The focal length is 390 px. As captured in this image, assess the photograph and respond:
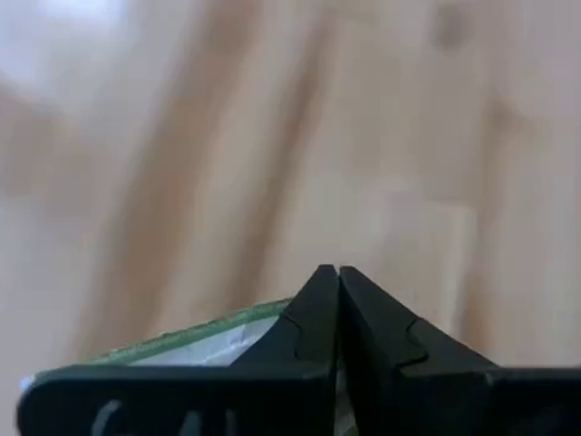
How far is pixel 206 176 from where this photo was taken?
0.719 ft

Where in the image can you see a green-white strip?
(195,345)

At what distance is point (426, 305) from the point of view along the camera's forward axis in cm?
18.3

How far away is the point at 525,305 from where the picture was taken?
178 mm

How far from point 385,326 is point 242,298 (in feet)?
0.428

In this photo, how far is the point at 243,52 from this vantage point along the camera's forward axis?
24.7cm

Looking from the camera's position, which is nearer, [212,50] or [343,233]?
[343,233]

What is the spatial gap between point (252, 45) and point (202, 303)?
161mm

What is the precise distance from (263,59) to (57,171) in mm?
138

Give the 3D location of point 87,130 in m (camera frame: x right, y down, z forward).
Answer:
(-0.121, -0.052, 0.238)

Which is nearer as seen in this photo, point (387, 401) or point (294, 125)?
point (387, 401)

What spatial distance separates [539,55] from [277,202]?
0.588 feet

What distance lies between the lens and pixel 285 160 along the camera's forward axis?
21.8cm

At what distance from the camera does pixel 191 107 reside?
0.775ft

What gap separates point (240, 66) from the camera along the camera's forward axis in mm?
243

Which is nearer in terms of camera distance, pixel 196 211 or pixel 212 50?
pixel 196 211

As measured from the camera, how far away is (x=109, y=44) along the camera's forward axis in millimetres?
260

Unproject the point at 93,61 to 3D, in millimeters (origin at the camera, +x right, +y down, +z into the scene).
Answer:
(-126, -101, 256)
